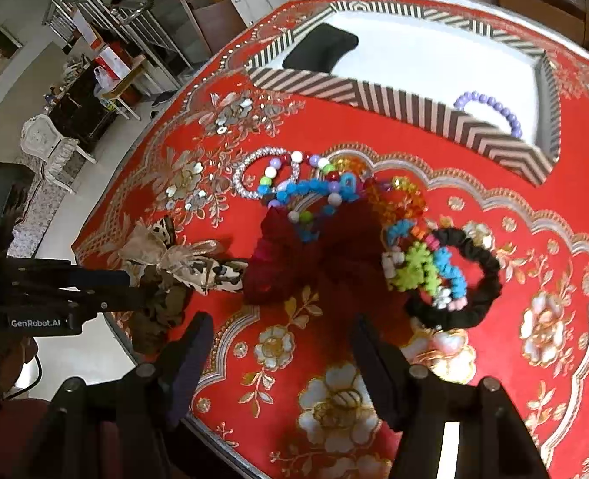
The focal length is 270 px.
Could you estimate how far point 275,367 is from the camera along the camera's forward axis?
16.2 cm

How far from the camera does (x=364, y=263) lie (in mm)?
150

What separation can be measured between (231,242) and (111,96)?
108.60 inches

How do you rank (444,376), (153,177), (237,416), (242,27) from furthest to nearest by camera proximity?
(242,27) → (153,177) → (237,416) → (444,376)

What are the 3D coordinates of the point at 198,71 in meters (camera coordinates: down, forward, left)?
(-0.316, 0.401, 0.173)

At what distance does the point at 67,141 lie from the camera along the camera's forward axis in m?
1.979

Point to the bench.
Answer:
(551, 256)

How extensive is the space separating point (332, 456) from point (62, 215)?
3330 millimetres

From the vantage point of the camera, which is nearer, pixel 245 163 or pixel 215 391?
pixel 215 391

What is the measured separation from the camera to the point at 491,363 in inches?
4.65

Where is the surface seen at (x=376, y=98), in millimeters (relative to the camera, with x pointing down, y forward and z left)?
(-122, 201, -72)

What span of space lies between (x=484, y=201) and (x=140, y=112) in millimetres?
3116

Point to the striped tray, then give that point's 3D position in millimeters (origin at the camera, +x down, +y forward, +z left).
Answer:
(394, 99), at (-115, 188, -84)

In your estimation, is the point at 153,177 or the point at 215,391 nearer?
the point at 215,391

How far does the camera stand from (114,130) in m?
2.418

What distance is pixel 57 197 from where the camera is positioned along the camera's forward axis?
2208 mm

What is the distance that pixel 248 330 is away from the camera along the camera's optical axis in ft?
0.589

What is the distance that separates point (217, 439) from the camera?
0.481 feet

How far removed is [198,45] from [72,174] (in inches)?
82.60
